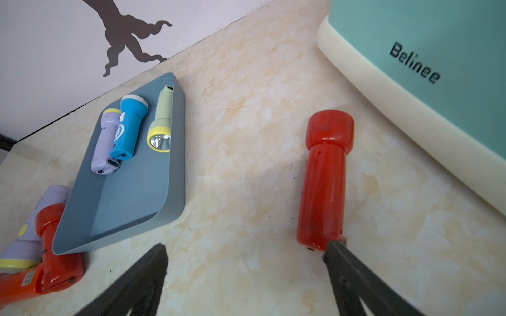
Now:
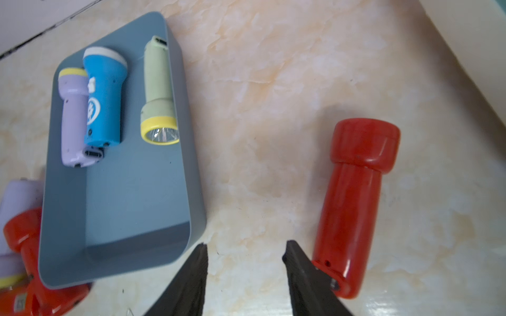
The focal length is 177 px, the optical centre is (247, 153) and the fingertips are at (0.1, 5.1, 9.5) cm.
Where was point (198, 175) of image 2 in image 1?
[182, 170]
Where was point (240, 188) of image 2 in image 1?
[212, 177]
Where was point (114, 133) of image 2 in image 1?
[130, 147]
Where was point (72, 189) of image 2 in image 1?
[91, 189]
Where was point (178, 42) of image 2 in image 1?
[183, 91]
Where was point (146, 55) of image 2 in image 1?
[160, 96]
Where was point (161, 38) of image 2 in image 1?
[170, 86]
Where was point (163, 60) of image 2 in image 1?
[169, 97]
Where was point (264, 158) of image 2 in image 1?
[231, 154]
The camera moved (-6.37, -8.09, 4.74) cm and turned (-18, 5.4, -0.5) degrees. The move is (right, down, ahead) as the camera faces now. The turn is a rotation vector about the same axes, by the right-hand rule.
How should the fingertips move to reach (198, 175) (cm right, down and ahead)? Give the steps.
Match in image 1: (182, 170)
Lens distortion: small
Corrected for the turn = (182, 170) rotated by (18, -5.4, 0.5) degrees = (161, 113)
Disparity in y = 113 - 175 = -62 px
Pixels from centre = 113 - 153 = -40 px
Depth = (focal length * move down - pixels from centre * move ahead) / disparity = (177 * (-8.09) - (-40) * 4.74) / (-62) = (-1431.93 - (-189.6)) / (-62) = -1242.33 / (-62) = 20.0 cm
Right of the camera ≈ -5.6 cm
Down from the camera ≈ 2.3 cm
From the fingertips = (right, down, depth) - fingertips = (-5.6, 2.3, 20.0) - (0.1, 5.1, 9.5) = (-5.7, -2.8, 10.5) cm
Would the fingertips close on that exact spot? no
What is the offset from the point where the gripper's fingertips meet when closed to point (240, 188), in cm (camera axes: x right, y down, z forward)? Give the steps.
Match in image 1: (212, 177)
Lens distortion: small
Corrected for the turn = (212, 177) rotated by (18, -5.4, 0.5) degrees = (194, 120)
Disparity in y = 120 - 188 = -68 px
Pixels from centre = 120 - 153 = -33 px
Depth = (focal length * move down - pixels from centre * move ahead) / disparity = (177 * (-8.09) - (-33) * 4.74) / (-68) = (-1431.93 - (-156.42)) / (-68) = -1275.51 / (-68) = 18.8 cm
Right of the camera ≈ -0.8 cm
Down from the camera ≈ 3.4 cm
From the fingertips = (right, down, depth) - fingertips = (-0.8, 3.4, 18.8) - (0.1, 5.1, 9.5) = (-0.9, -1.7, 9.3) cm
Would the fingertips close on that exact spot? no
